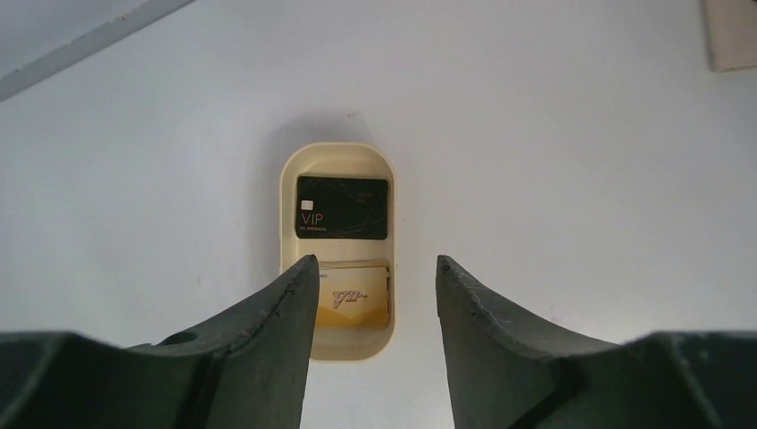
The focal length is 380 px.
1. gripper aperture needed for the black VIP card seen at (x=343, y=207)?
5.6 cm
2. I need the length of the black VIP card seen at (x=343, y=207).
8.5 cm
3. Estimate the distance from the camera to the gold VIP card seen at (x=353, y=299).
36.3 cm
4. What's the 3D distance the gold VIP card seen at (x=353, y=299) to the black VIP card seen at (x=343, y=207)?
8.8 cm
